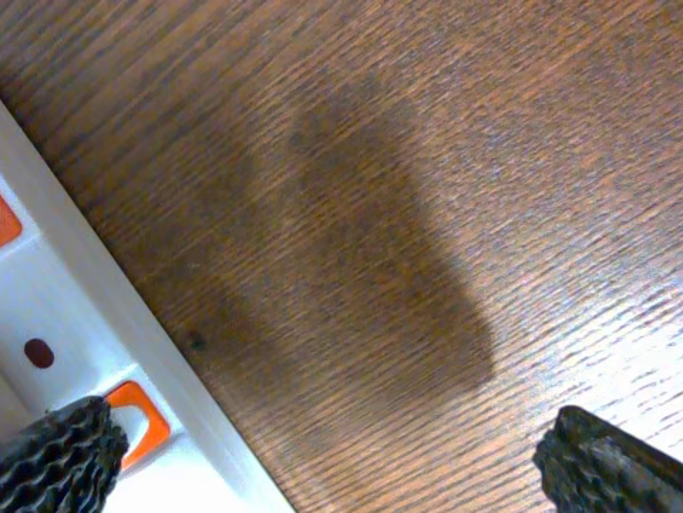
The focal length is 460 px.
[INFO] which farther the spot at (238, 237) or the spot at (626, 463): spot at (238, 237)
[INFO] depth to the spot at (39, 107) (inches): 4.5
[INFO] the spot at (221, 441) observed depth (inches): 4.4
